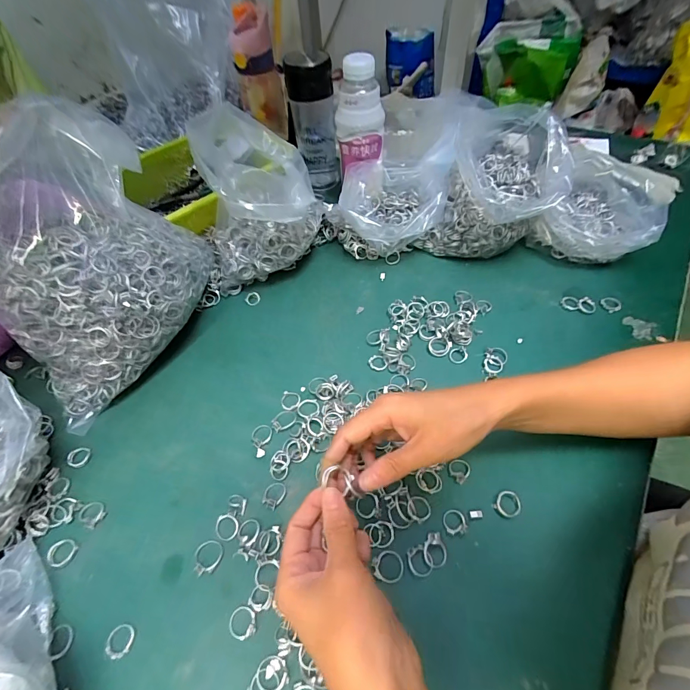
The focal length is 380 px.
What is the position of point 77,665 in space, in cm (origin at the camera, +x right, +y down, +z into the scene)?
(-20.0, 24.0, 28.2)

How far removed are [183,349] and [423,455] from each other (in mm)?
327

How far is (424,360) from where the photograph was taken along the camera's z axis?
425 mm

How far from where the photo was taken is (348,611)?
0.649 feet

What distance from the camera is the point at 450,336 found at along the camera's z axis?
1.428ft

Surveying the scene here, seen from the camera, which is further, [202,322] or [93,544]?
[202,322]

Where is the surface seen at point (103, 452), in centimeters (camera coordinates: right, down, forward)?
(-24.1, 10.7, 37.6)

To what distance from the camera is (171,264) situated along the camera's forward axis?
1.267 feet

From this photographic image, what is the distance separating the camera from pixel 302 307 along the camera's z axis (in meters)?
0.49

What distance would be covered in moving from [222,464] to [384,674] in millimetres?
235

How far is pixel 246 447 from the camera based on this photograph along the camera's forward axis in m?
0.38

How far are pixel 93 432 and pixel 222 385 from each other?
5.46 inches

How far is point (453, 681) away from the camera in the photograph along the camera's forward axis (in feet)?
0.86

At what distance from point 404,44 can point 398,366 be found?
213.8 cm

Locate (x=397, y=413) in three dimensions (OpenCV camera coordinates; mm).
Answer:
(37, 48, 262)

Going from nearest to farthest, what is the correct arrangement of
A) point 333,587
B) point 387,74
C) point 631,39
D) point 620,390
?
point 333,587 < point 620,390 < point 631,39 < point 387,74

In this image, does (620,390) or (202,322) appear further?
(202,322)

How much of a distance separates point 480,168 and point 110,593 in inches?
22.88

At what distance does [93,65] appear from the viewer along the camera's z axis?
1.38 meters

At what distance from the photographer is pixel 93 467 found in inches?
14.52

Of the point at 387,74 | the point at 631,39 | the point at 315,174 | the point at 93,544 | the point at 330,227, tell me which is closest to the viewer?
the point at 93,544

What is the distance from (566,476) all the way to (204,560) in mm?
323

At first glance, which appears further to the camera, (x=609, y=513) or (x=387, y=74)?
(x=387, y=74)
